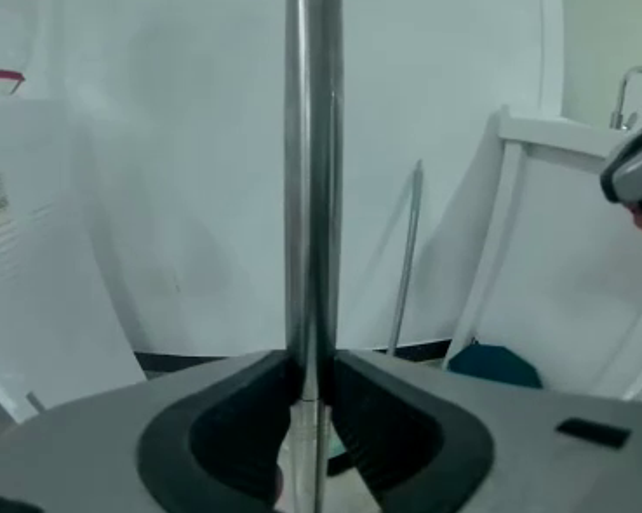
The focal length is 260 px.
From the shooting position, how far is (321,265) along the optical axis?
0.090 m

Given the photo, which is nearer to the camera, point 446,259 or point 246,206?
point 246,206

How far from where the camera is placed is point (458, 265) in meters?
0.710

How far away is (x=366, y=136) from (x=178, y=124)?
399 millimetres

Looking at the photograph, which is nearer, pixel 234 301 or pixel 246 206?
pixel 246 206

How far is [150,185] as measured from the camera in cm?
50.8

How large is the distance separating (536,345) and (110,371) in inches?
37.67

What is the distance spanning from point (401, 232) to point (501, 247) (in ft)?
0.895

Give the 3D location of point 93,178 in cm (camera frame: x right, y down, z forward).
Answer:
(-53.8, -16.8, 47.8)

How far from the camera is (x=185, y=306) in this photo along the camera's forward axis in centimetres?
67.5

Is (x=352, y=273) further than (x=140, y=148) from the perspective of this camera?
Yes

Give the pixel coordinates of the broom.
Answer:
(308, 119)

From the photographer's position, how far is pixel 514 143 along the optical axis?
50.0cm

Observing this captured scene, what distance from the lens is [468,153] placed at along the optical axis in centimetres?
55.4

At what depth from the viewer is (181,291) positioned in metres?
0.650

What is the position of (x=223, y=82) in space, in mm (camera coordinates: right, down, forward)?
(-193, -341, 428)

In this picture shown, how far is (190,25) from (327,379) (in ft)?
2.032

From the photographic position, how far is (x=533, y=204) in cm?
50.8
